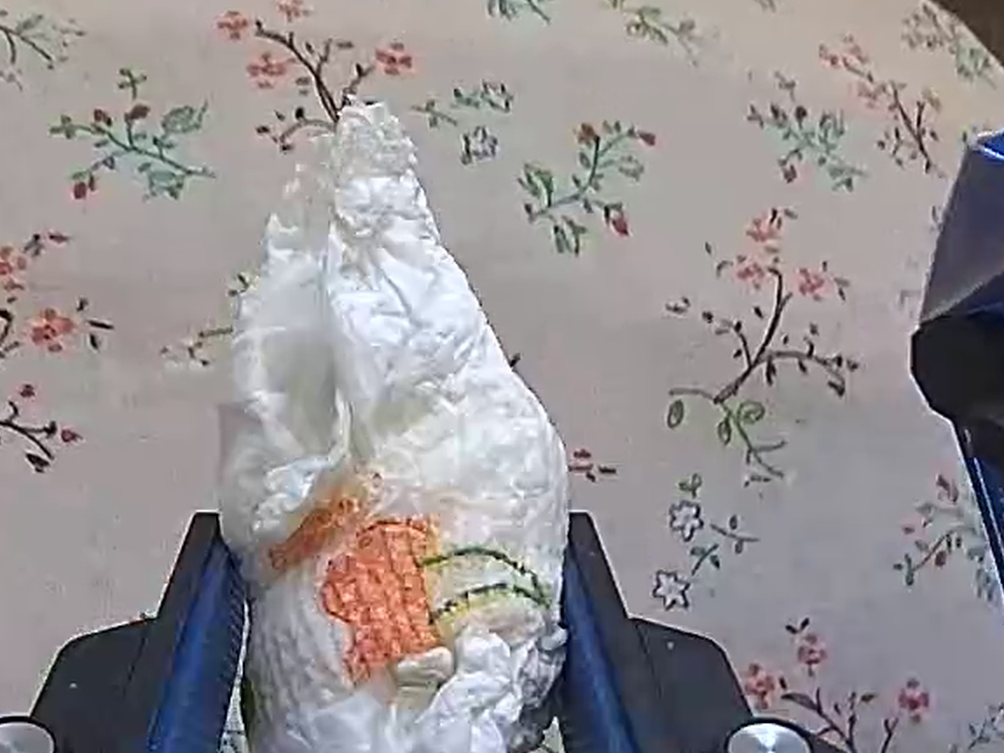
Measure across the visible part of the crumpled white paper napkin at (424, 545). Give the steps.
Actual span ≈ 3.2 cm
Endpoints: (242, 566), (567, 530)
Span in the image = √((567 - 242)² + (566 - 530)²) = 327 px
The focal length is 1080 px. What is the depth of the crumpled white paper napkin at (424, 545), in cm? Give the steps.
Depth = focal length · actual span / span in the image = 1080 · 3.2 / 327 = 10.6 cm
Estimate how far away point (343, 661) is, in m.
0.095
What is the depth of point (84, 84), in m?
0.272
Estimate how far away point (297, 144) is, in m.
0.272
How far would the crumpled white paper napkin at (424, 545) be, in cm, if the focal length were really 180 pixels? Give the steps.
Depth = focal length · actual span / span in the image = 180 · 3.2 / 327 = 1.8 cm
